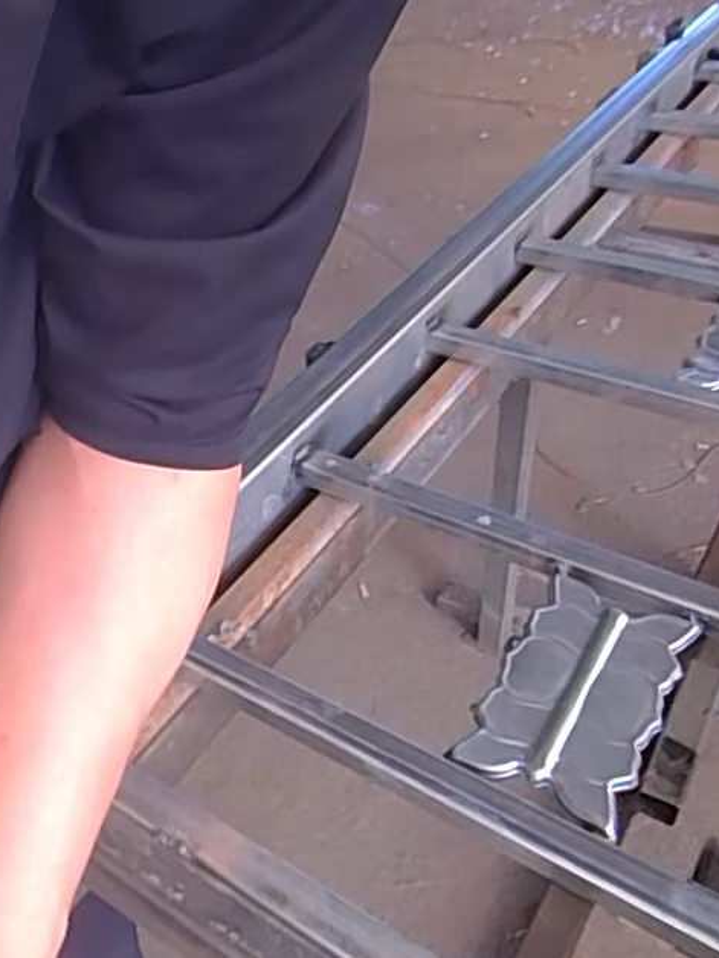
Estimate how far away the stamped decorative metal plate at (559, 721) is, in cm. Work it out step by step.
Endpoints: (691, 615), (583, 826)
Actual size: about 11.8 cm
Size in pixels = sqrt((691 - 583)^2 + (826 - 615)^2) = 237 px
Focal length: about 910 px
Distance = focal length * actual size / size in pixels = 910 * 11.8 / 237 = 45.3 cm
